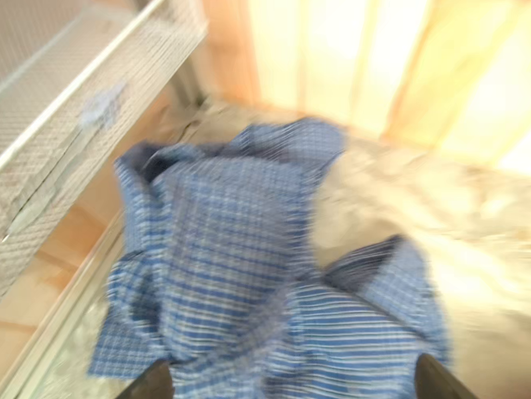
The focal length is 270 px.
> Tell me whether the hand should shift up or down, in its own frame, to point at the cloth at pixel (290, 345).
down
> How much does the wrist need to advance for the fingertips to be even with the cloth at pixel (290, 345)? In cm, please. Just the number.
7.6
